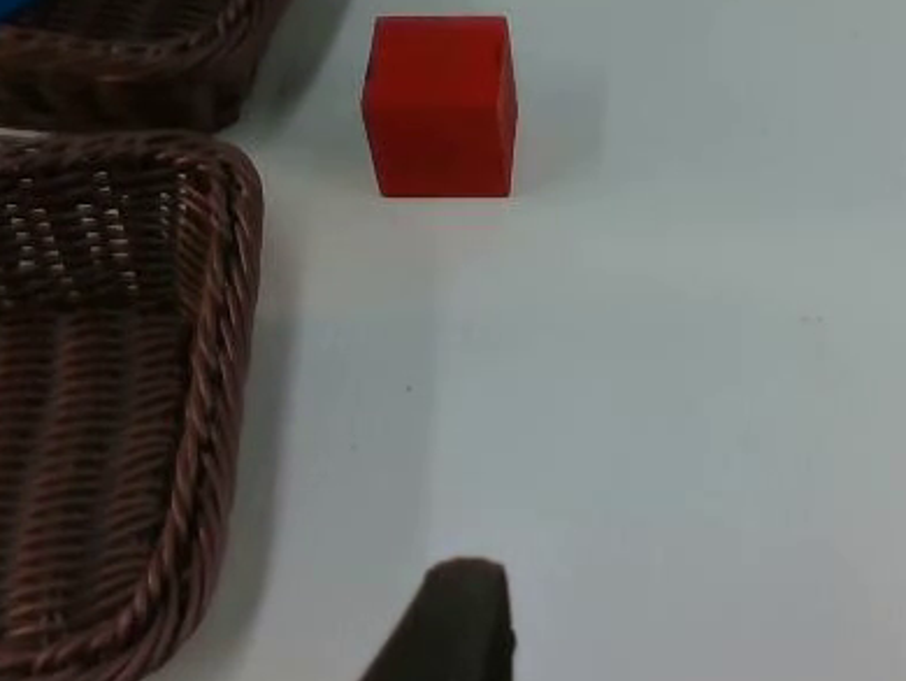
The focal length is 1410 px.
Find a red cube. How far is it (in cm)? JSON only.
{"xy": [437, 91], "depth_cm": 49.8}
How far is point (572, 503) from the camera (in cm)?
44.4
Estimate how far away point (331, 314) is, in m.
0.499
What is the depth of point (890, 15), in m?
0.582
